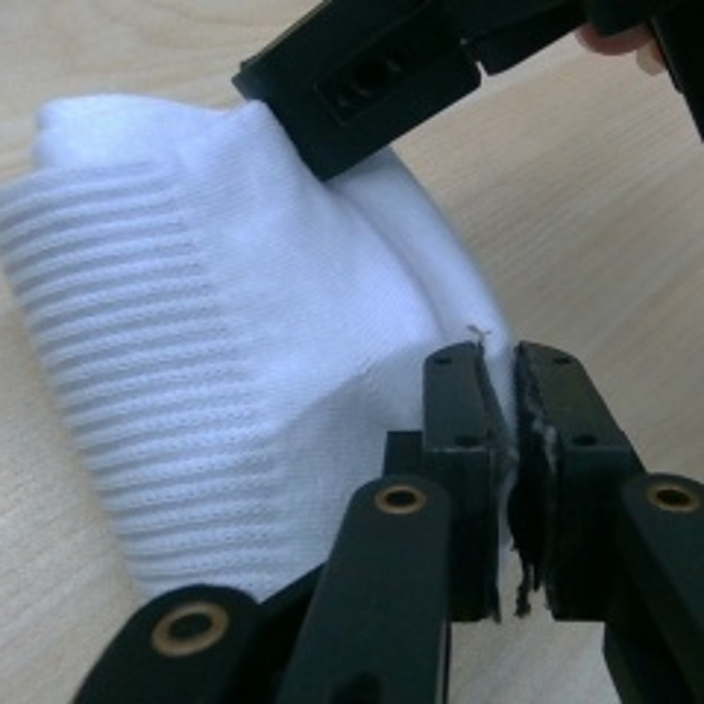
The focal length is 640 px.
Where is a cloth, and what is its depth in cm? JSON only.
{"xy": [206, 338], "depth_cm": 8.2}
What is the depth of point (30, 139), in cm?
13.9
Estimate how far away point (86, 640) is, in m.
0.104
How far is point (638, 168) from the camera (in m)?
0.213
